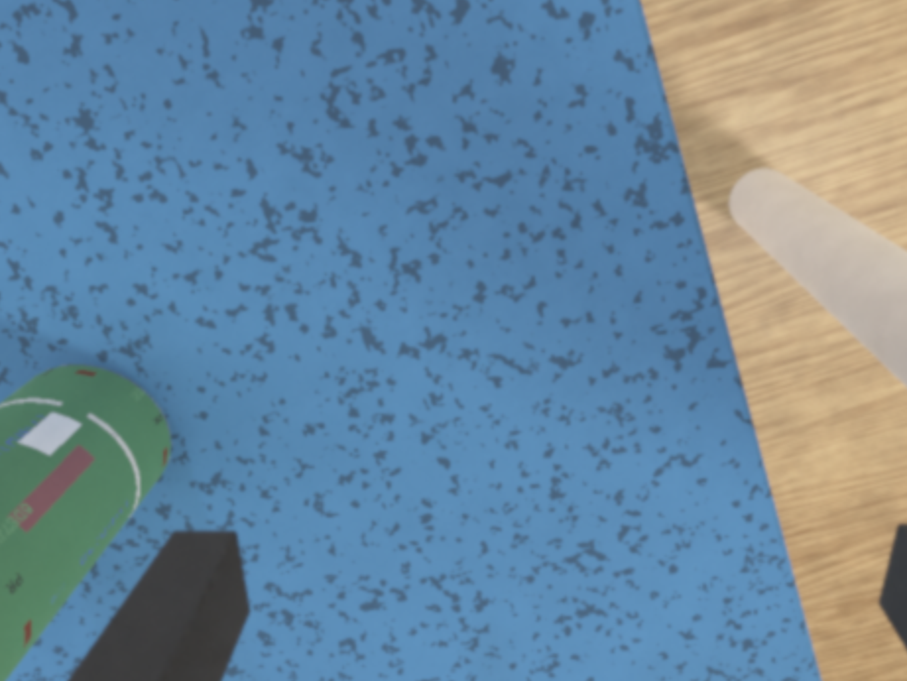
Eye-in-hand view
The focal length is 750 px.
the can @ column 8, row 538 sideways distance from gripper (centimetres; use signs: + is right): -13.2
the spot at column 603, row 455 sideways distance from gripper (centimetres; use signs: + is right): +2.4
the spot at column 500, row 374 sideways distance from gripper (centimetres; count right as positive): -1.2
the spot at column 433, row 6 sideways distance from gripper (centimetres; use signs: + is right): -2.9
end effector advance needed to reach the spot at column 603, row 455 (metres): 0.132
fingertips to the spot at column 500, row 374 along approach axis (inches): 5.2
